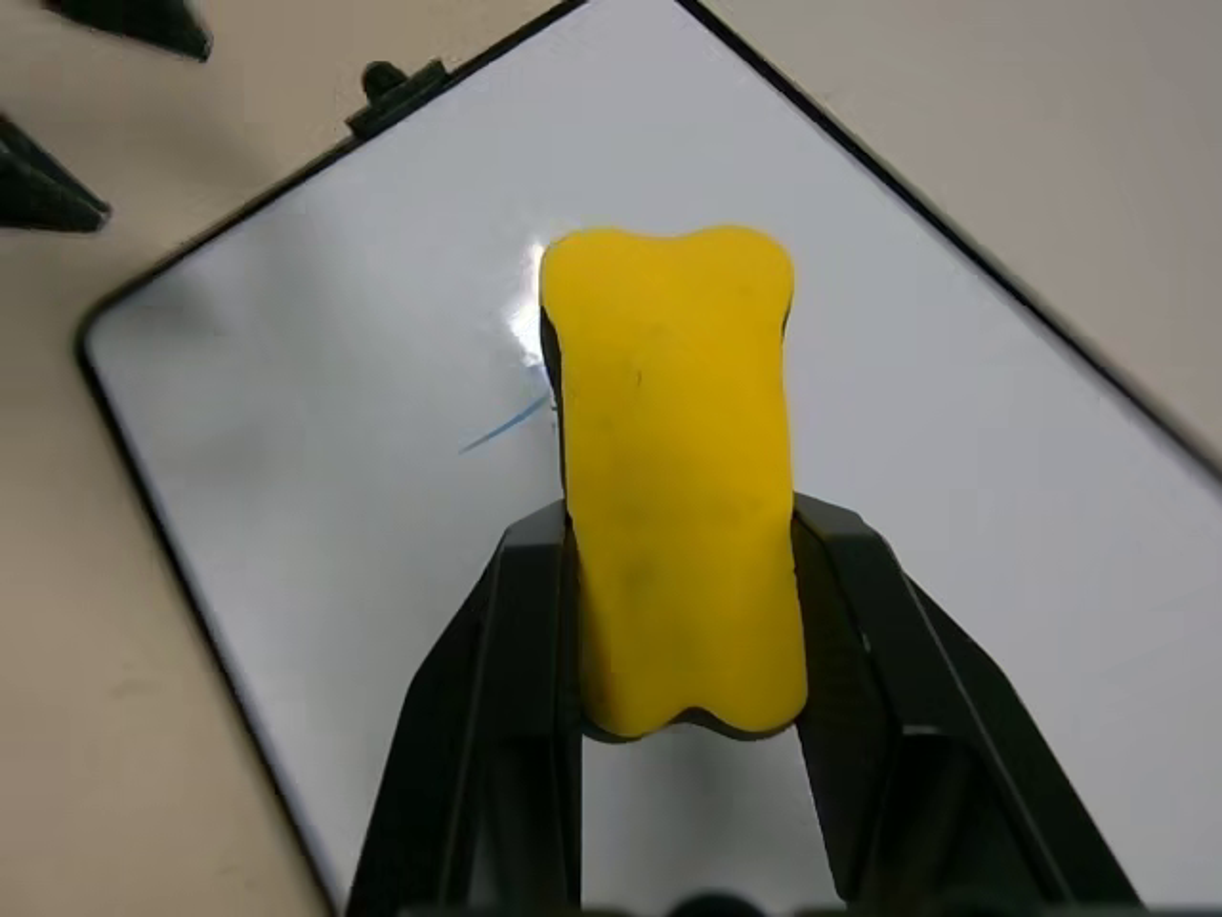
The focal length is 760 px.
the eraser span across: 2.7 cm
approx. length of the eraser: 6.0 cm
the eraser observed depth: 8.8 cm
